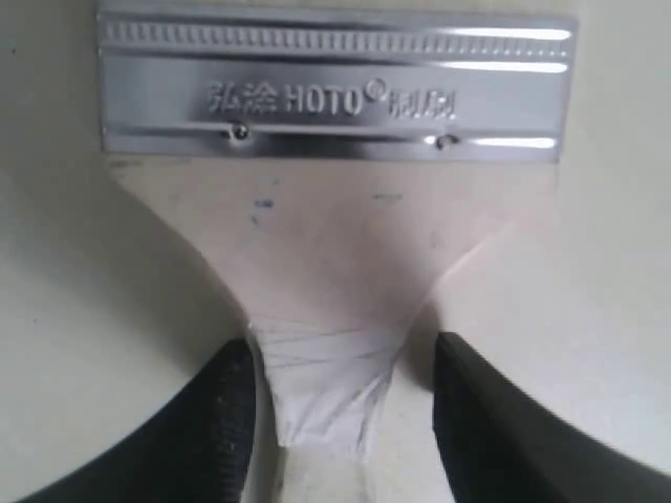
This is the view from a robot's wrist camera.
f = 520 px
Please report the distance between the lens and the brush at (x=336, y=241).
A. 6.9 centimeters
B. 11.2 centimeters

B. 11.2 centimeters

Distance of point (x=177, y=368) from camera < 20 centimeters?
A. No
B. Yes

B. Yes

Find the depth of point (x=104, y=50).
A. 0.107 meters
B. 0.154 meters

A. 0.107 meters

